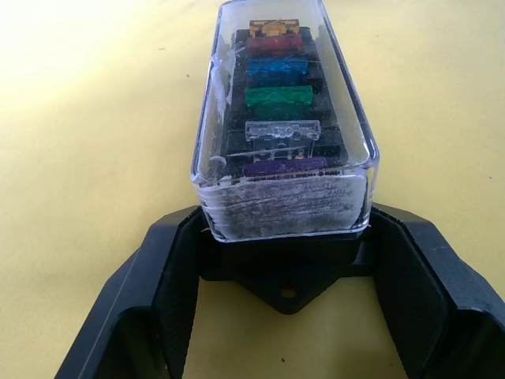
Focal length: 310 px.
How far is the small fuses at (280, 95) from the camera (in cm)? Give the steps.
Real span ≈ 2.0 cm
Edges: (246, 97), (311, 95)
Apparent span = √((311 - 246)² + (97 - 95)²) = 65 px
Depth = focal length · real span / apparent span = 310 · 2.0 / 65 = 9.5 cm
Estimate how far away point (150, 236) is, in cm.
7.2
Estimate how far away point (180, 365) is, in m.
0.077
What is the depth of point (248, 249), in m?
0.080
